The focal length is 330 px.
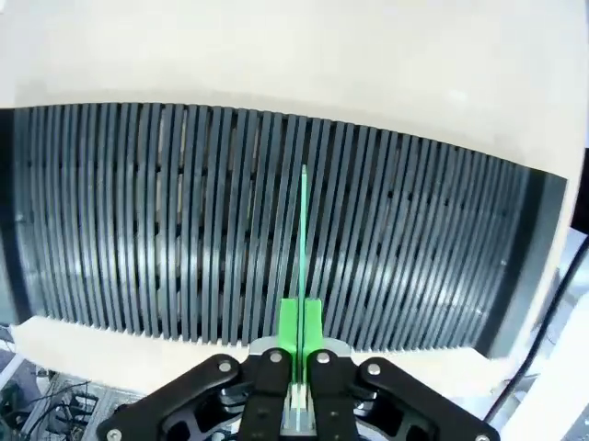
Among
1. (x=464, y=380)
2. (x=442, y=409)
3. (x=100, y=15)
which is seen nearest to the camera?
(x=442, y=409)

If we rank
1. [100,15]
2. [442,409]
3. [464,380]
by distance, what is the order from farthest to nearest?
[464,380]
[100,15]
[442,409]

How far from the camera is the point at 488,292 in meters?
0.257

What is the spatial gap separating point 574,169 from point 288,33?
319 mm

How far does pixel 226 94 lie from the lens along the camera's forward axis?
21.1cm

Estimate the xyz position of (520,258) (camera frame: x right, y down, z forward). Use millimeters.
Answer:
(193, 25, 234)

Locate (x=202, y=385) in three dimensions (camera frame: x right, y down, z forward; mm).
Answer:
(-28, 48, 90)

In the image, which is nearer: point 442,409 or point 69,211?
point 442,409

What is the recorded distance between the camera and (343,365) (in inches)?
4.14

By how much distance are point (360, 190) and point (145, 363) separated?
0.242 m

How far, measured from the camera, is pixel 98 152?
7.66 inches

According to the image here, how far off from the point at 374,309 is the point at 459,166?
129 mm

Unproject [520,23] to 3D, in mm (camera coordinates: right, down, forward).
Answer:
(208, -190, 207)

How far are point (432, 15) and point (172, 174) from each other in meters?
0.229

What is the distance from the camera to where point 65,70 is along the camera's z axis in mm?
188

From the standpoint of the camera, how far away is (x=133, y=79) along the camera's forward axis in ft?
0.654

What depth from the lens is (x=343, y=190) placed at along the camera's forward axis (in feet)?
0.718

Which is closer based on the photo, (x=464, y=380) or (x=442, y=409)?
(x=442, y=409)

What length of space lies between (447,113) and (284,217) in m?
0.152

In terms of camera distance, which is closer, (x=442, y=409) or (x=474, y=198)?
(x=442, y=409)

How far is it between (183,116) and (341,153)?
10.7cm

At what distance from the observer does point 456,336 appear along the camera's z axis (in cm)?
27.0

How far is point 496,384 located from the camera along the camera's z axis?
0.339 metres
